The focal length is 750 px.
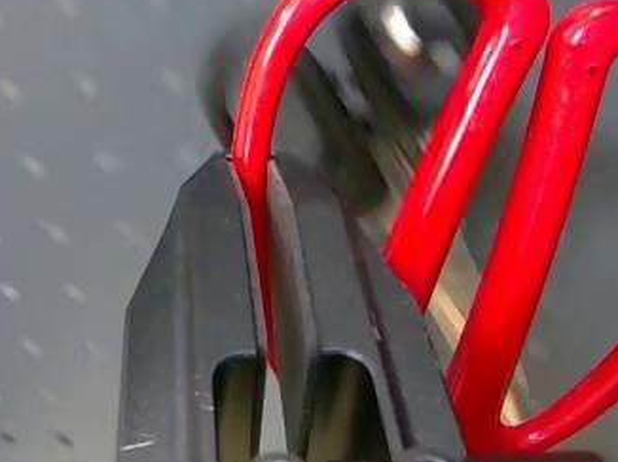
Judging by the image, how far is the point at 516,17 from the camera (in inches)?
4.61

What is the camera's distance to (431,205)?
122mm

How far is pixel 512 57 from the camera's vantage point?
11.8 centimetres

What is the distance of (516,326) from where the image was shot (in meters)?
0.121

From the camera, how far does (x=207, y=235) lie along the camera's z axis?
0.108 m

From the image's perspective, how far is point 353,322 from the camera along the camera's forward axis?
93mm

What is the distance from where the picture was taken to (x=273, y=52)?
0.405ft

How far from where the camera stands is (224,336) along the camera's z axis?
9.1 centimetres

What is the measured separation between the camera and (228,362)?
8.9cm
